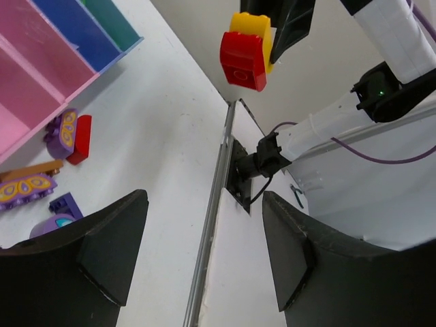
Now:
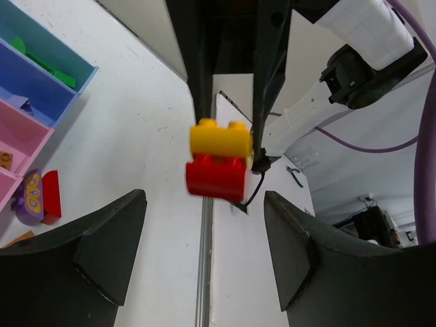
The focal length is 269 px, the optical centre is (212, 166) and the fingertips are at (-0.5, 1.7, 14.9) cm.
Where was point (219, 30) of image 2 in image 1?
out of view
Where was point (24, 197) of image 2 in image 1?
[60, 129]
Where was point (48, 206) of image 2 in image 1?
[78, 145]
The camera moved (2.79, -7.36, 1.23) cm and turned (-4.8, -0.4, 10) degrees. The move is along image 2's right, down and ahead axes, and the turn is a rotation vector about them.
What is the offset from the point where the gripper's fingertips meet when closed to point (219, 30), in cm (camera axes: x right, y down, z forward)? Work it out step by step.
Match in image 1: out of view, so can't triangulate
Depth by eye: about 18.7 cm
Right of the camera = (x - centre x) * depth / focal length = (219 - 212) * 18.7 / 269 = 0.5 cm
Down from the camera = (y - centre y) * depth / focal length = (30 - 166) * 18.7 / 269 = -9.5 cm
From the fingertips = (right, down, depth) - fingertips = (0.5, -9.5, 18.7) - (-0.5, 1.7, 14.9) = (1.0, -11.2, 3.8) cm
Between the fingers? no
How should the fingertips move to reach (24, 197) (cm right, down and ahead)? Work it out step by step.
Match in image 1: (60, 129)
Lens distortion: small
Corrected for the turn = (60, 129) rotated by (4.8, 0.4, -10) degrees = (55, 133)
Parallax in y = 133 - 197 = -64 px
Pixels from centre = 133 - 166 = -33 px
Depth = (focal length * move down - pixels from centre * move ahead) / parallax = (269 * (-7.36) - (-33) * 1.23) / (-64) = (-1979.84 - (-40.59)) / (-64) = -1939.25 / (-64) = 30.3 cm
Right of the camera: about -21.5 cm
Down from the camera: about 3.6 cm
From the fingertips = (right, down, depth) - fingertips = (-21.5, 3.6, 30.3) - (-0.5, 1.7, 14.9) = (-21.0, 1.9, 15.4) cm
Between the fingers? no
